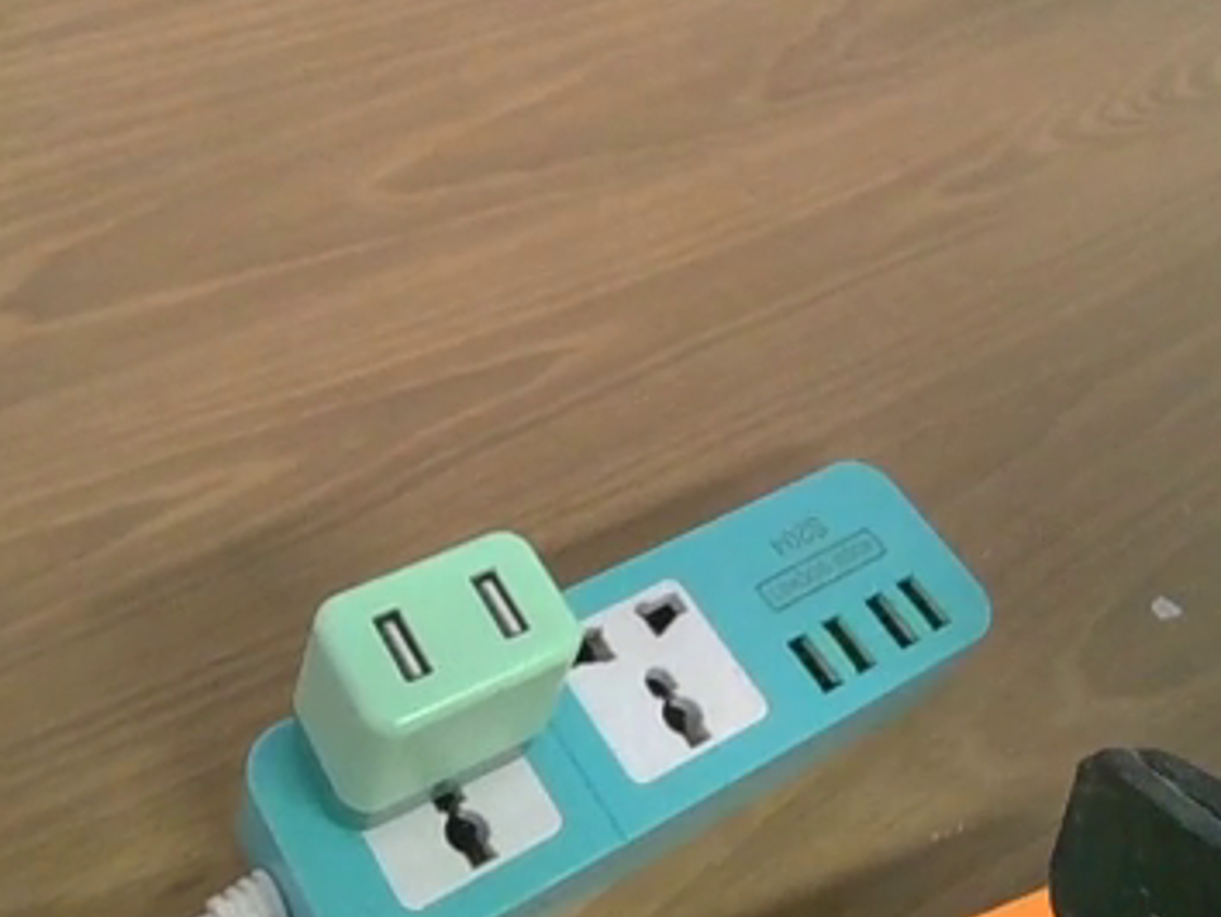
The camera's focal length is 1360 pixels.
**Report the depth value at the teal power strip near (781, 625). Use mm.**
About 277 millimeters.

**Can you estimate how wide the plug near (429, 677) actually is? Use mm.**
I'd put it at 47 millimeters.

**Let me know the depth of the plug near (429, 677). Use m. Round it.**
About 0.21 meters from the camera.

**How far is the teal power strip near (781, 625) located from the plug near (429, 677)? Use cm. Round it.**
I'd say 10 centimeters.

